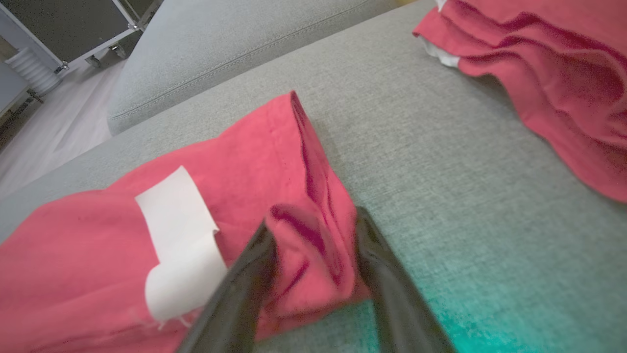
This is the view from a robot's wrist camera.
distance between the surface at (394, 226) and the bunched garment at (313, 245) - 32 millimetres
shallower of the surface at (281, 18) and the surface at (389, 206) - The surface at (389, 206)
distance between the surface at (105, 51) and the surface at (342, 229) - 3179 millimetres
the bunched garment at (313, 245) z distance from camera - 88 millimetres
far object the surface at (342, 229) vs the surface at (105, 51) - The surface at (105, 51)
